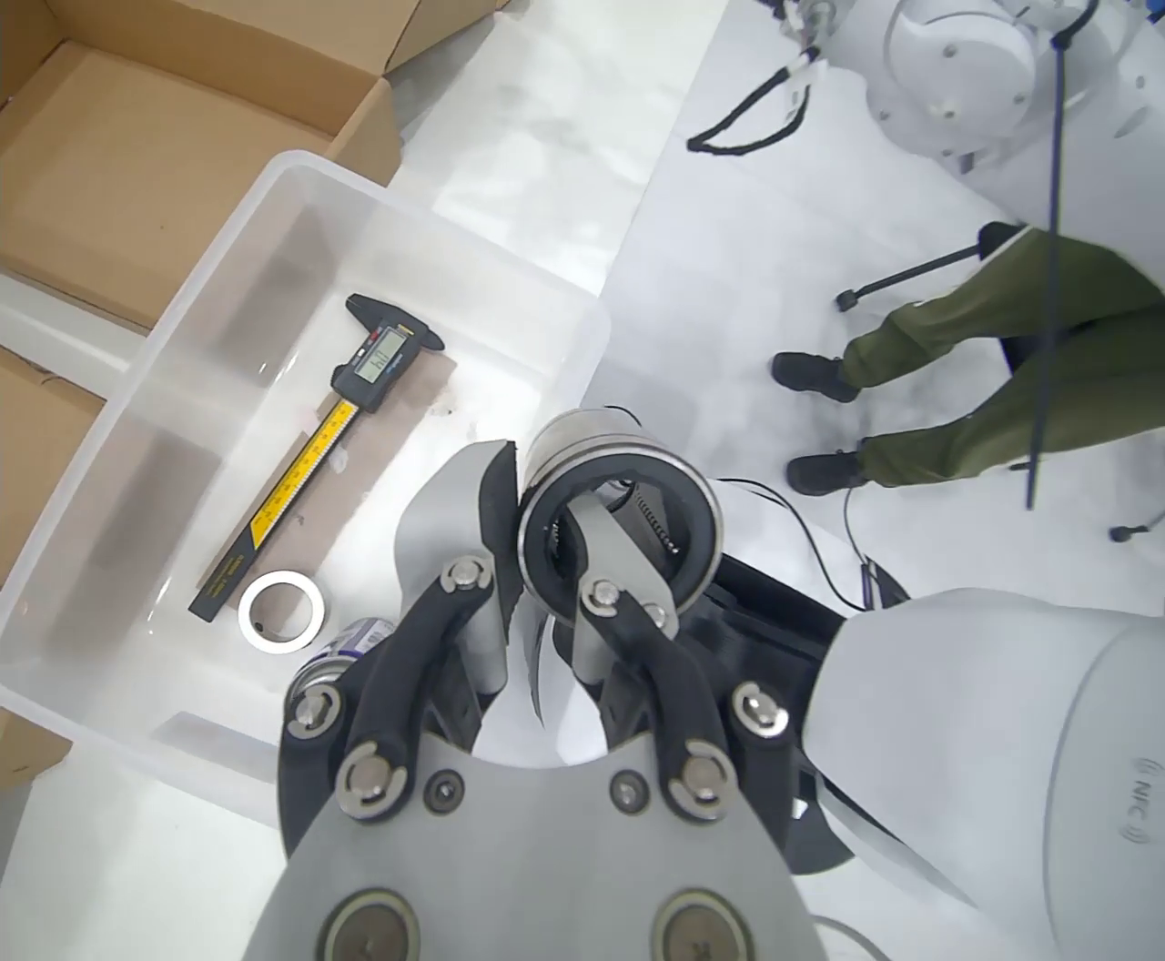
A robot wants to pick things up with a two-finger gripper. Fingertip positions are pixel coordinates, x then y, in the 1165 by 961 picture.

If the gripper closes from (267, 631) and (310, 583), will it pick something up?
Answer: No

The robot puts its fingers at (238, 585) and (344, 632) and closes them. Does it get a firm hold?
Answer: No

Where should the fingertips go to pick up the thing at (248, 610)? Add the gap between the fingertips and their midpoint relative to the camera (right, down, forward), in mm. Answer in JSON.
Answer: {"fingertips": [[239, 652], [337, 563]], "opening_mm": 78, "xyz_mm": [-166, 76, 270]}

